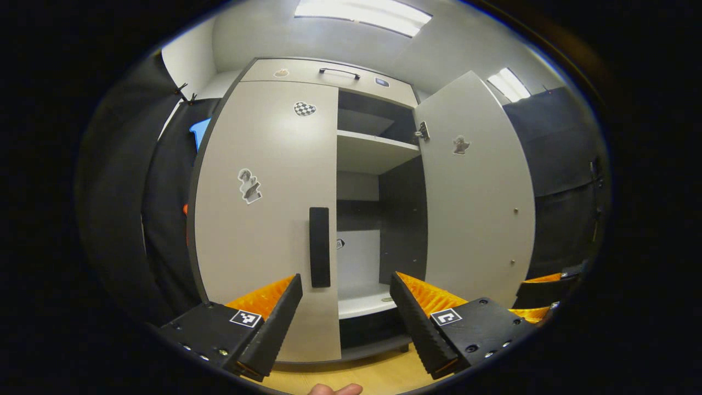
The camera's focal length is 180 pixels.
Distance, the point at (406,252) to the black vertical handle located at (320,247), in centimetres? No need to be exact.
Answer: 29 cm
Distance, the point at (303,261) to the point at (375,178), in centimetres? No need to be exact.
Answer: 41 cm
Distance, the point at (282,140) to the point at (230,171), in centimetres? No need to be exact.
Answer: 11 cm
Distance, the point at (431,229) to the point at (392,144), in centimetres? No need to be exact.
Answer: 22 cm
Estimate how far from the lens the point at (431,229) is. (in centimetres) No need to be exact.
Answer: 34 cm
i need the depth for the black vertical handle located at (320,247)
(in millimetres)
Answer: 235 mm
